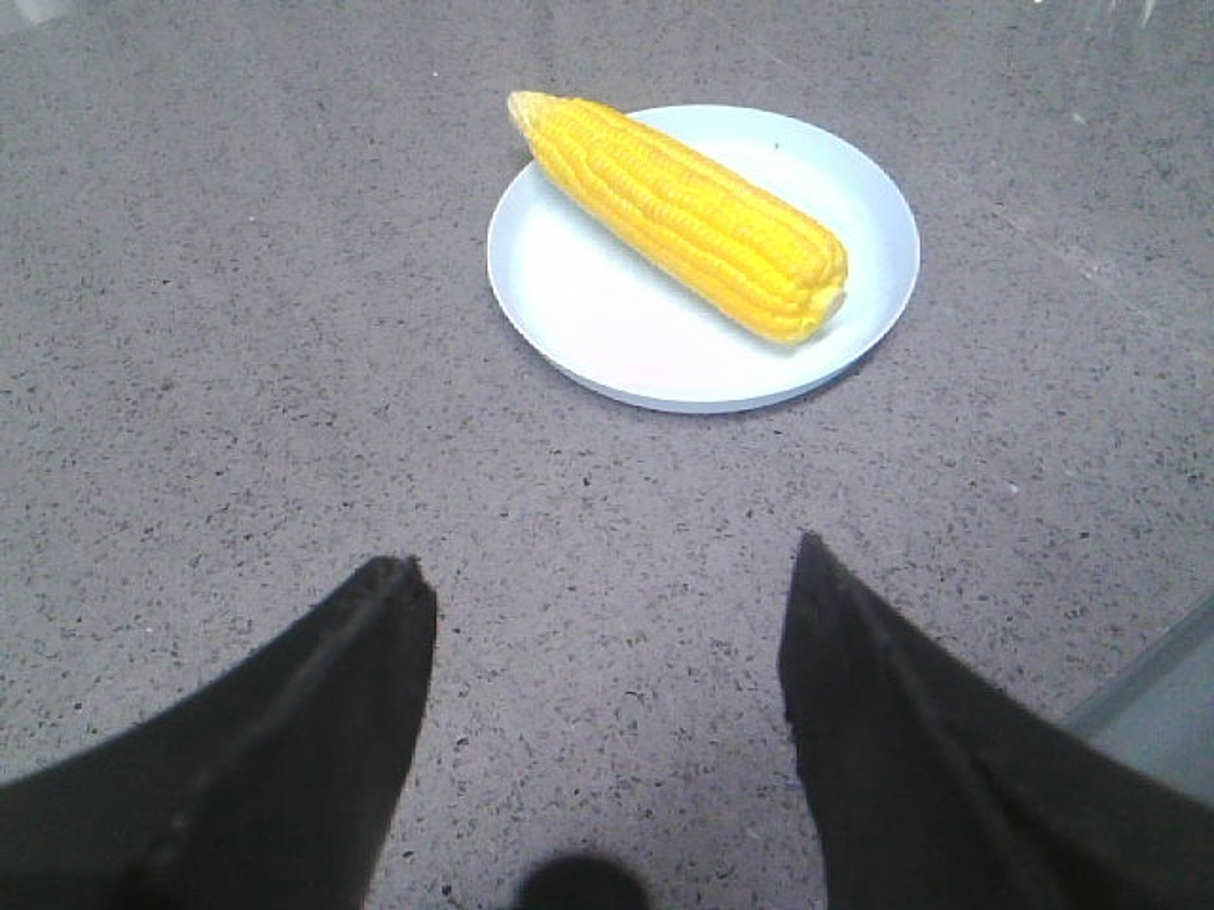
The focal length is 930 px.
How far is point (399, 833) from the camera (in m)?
0.279
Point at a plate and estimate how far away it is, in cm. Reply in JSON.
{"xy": [600, 311], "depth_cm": 39.8}
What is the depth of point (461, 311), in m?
0.408
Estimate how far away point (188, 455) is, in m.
0.366
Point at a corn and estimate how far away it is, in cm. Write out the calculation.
Pixel: (752, 254)
Edges: (641, 253), (702, 156)
Size in the image = sqrt((702 - 641)^2 + (253 - 156)^2) = 115 px
Physical size ≈ 4.6 cm
Distance = focal length * physical size / size in the image = 930 * 4.6 / 115 = 37.2 cm
